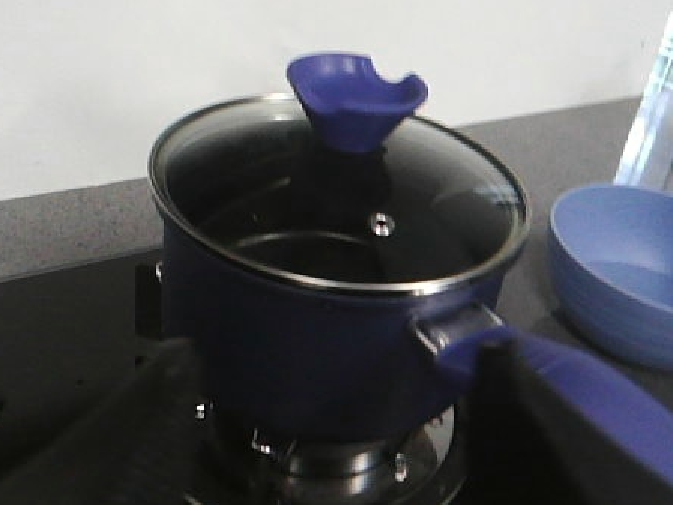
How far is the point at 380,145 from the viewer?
0.342 metres

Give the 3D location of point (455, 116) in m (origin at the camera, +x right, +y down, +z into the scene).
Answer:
(0.119, -0.135, 0.727)

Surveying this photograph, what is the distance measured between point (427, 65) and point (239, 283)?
446mm

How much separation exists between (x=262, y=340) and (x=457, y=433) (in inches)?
6.04

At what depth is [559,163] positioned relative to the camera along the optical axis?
0.689m

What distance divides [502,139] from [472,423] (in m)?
0.640

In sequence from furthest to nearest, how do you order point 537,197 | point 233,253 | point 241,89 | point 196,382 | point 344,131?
point 537,197 > point 241,89 > point 344,131 > point 233,253 > point 196,382

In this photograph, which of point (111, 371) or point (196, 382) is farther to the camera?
point (111, 371)

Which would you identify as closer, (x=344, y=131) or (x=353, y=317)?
(x=353, y=317)

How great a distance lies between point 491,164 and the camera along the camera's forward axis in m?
0.365

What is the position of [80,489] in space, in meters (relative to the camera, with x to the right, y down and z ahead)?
(-0.027, 0.024, 0.080)

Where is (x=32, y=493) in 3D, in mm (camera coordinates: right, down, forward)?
(-30, 24, 78)

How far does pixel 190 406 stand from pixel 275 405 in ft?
0.676

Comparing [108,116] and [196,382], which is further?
[108,116]

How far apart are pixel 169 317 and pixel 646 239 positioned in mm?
359

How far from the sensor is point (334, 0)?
1.916ft

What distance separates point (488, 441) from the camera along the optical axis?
0.102m

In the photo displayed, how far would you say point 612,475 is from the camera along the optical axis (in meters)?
0.080

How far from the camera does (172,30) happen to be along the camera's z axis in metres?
0.533

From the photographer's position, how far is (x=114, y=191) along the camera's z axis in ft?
1.853

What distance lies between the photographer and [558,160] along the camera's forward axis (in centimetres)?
69.1

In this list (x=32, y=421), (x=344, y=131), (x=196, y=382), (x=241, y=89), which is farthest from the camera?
(x=241, y=89)

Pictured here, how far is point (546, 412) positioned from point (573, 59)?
746 millimetres
